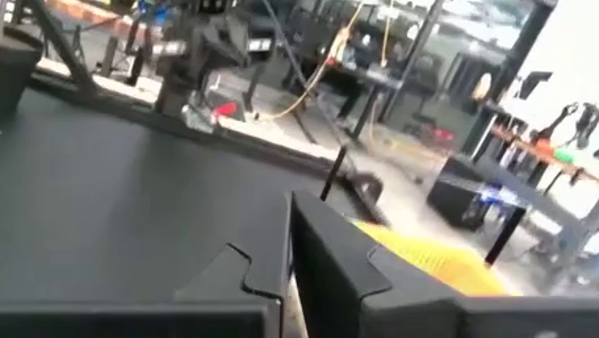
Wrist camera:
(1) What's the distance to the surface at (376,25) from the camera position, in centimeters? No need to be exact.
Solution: 415 cm
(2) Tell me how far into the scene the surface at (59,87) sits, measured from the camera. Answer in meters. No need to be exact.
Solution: 0.68 m
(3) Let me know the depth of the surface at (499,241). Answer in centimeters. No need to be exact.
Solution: 46 cm
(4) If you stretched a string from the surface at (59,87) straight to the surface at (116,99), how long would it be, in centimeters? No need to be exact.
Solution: 9 cm
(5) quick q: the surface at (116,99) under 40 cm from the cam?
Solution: no
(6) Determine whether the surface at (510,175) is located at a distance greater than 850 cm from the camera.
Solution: no
